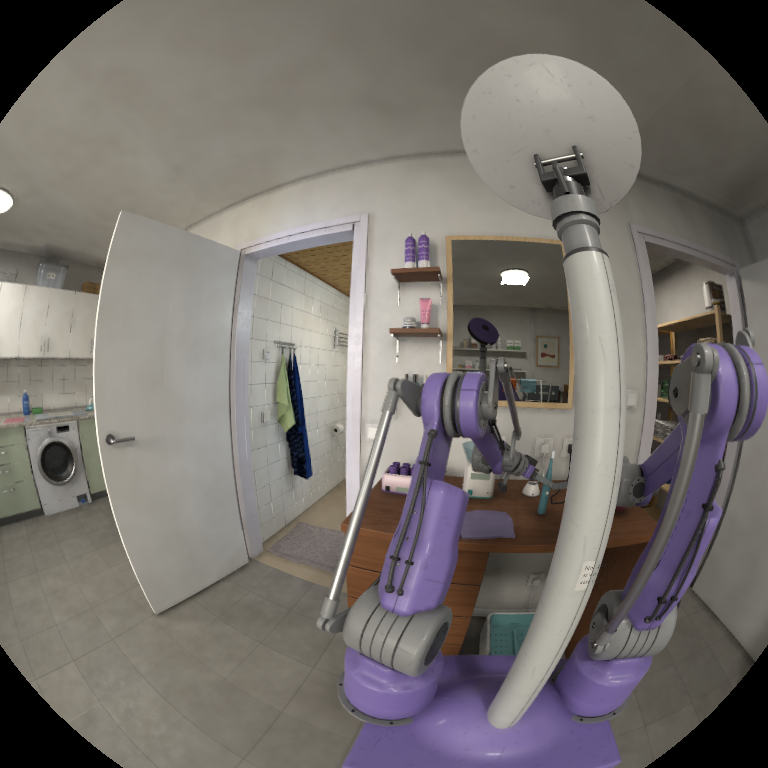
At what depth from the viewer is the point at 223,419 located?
4.615 ft

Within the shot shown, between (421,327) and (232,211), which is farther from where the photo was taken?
(232,211)

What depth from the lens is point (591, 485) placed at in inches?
6.94

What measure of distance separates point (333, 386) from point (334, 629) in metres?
2.68

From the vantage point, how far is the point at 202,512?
1.22 meters

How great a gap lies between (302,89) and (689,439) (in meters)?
1.48

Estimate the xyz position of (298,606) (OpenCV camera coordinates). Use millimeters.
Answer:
(-485, 1262, 1183)

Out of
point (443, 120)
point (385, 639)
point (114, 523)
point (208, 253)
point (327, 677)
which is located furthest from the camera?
point (114, 523)

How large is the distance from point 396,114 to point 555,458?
1692mm

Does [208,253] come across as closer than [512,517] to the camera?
No

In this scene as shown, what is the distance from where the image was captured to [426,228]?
3.784ft

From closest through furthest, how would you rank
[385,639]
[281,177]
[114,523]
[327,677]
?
[385,639], [327,677], [281,177], [114,523]

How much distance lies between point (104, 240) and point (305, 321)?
7.322 feet

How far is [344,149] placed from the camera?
1095 mm

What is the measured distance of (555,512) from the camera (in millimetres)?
749

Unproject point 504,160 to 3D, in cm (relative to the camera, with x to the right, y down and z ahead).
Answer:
(15.6, -28.9, 25.7)

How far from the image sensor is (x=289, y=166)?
1.20m

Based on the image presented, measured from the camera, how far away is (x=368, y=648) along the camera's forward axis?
23.5 cm

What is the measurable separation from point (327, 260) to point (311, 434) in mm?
1520

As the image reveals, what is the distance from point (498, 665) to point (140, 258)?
1794 millimetres

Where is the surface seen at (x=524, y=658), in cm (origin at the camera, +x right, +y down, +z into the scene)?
(15.1, 29.4, 16.7)

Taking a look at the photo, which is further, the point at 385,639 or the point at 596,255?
the point at 385,639

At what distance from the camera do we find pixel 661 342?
6.003 feet
